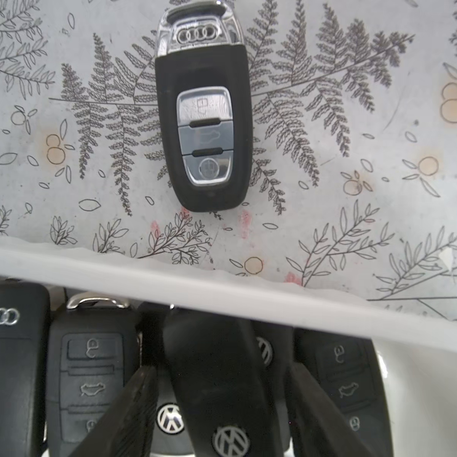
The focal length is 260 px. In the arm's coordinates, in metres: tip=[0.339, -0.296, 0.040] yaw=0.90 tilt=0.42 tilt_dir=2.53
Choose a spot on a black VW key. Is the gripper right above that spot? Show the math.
Black VW key: pixel (222, 400)
Where the gripper would land: (217, 375)
Offset right in the picture ≈ 0.003 m
Offset up in the picture ≈ -0.002 m
Picture right, in the arm's axes = (cos(yaw), sin(yaw)) = (cos(0.90), sin(0.90)) = (0.622, 0.783)
Picture up, in the arm's axes = (-sin(yaw), cos(yaw)) = (-0.783, 0.622)
Move = offset right × picture right + offset up × picture up = 0.003 × (0.622, 0.783) + (-0.002) × (-0.783, 0.622) = (0.003, 0.001) m
New position = tip + move = (0.339, -0.296) + (0.003, 0.001) = (0.342, -0.295) m
Distance to move = √(0.003² + 0.001²) = 0.003 m
Lined up (within 0.02 m)? 0.003 < 0.02, so yes
